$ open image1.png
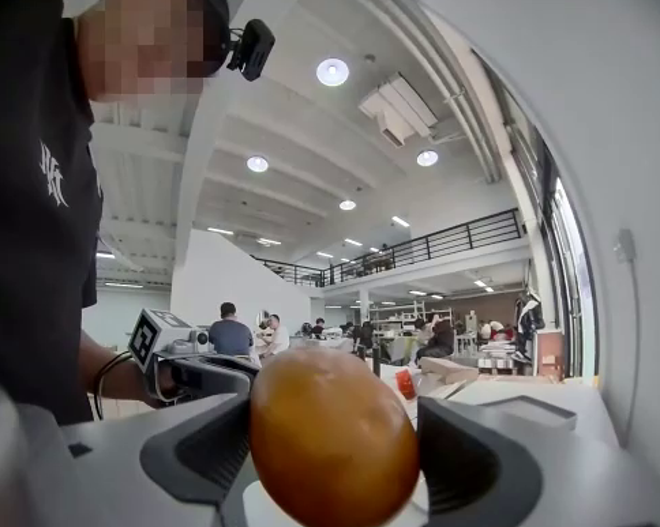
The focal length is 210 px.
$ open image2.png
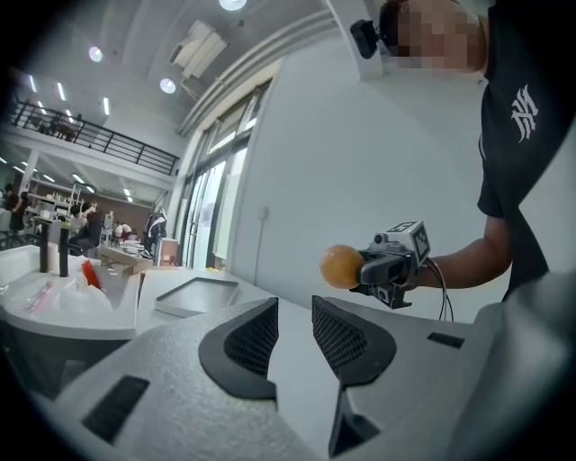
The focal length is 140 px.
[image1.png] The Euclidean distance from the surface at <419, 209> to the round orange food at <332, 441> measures 22.8 ft.
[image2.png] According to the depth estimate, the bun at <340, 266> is 0.6 ft from the camera.
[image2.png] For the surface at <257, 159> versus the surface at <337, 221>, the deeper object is the surface at <257, 159>.
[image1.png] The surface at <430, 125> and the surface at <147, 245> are 21.7 ft apart.
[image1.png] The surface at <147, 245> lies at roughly 10.9 ft from the camera.
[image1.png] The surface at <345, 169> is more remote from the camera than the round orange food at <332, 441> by 19.1 ft.
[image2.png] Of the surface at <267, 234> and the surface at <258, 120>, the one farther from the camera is the surface at <258, 120>.
